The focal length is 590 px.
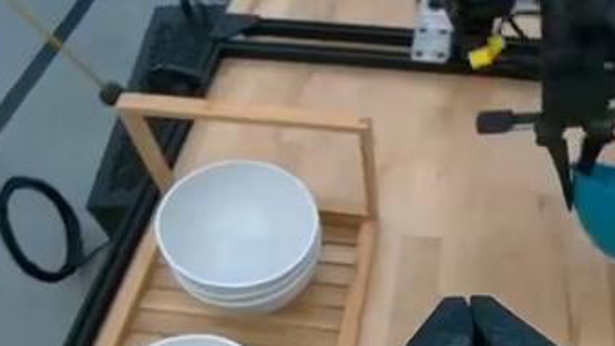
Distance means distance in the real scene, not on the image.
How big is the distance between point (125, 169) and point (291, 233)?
0.64m

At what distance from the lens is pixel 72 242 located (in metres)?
1.71

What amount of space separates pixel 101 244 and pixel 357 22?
1.14 m

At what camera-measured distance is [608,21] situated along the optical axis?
456 millimetres

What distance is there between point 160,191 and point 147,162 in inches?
3.16

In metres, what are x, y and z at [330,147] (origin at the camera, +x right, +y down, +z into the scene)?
(0.033, -0.033, 0.789)

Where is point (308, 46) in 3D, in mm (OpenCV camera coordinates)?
(6, -184, 902)

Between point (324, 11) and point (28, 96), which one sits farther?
point (28, 96)

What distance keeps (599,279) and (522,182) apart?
15.7 centimetres

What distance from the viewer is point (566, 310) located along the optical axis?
590 millimetres

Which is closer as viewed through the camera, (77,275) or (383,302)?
(383,302)

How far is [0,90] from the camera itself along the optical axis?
2.23m

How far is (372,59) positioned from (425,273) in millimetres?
360

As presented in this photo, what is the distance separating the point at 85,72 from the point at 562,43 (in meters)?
1.90

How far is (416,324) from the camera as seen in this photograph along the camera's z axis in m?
0.61

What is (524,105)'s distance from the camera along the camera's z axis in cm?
79.7

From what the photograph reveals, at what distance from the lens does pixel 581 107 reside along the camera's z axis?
500mm

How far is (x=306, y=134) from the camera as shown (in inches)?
31.83

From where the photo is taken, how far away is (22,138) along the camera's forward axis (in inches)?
81.66

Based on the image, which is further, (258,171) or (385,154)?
(385,154)

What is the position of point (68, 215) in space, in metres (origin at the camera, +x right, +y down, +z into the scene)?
(-0.627, 0.118, 1.728)

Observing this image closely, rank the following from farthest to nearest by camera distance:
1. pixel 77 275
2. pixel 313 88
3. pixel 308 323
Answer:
1. pixel 77 275
2. pixel 313 88
3. pixel 308 323

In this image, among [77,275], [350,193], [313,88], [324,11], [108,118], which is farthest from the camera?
[108,118]
